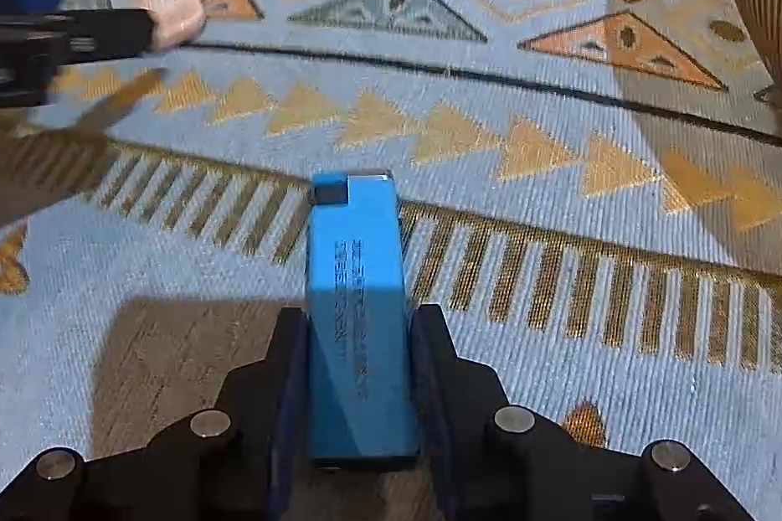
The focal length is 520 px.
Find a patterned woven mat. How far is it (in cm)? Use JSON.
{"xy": [517, 116], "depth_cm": 16.5}
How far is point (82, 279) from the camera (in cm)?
15.3
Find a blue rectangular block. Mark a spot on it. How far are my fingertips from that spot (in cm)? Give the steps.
Where the fingertips would meet: pixel (358, 333), depth ≈ 12.9 cm
Blue rectangular block: pixel (358, 309), depth ≈ 12.0 cm
Forward = object depth - fingertip depth = 12.0 - 12.9 = -0.9 cm
Right of the fingertips ≈ 0.0 cm
Down from the fingertips ≈ -0.9 cm
Straight-line distance = √(forward² + right² + down²) = √((-0.9)² + 0.0² + (-0.9)²) = 1.3 cm
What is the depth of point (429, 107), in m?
0.173
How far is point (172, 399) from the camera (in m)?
0.126
